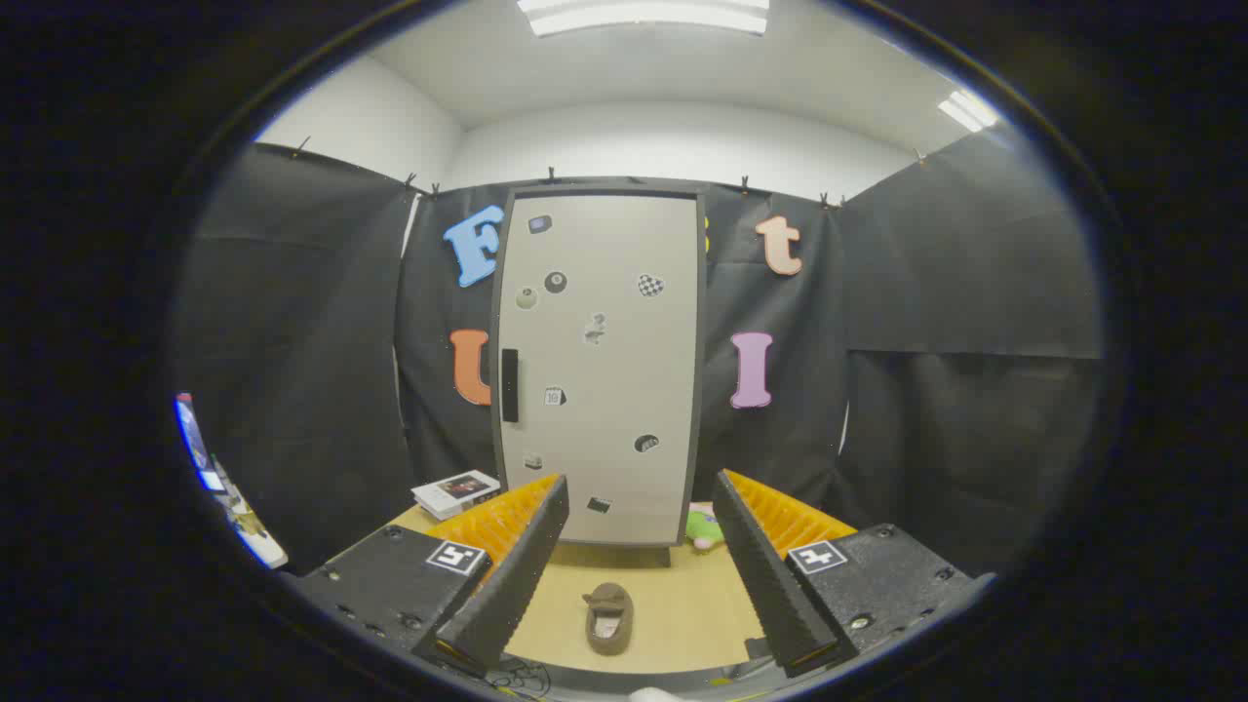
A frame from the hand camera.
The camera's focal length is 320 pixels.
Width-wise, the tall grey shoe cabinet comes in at 41.9 cm.
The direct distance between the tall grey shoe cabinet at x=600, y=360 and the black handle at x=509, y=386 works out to 18.4 cm.
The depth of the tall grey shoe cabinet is 58.5 cm.
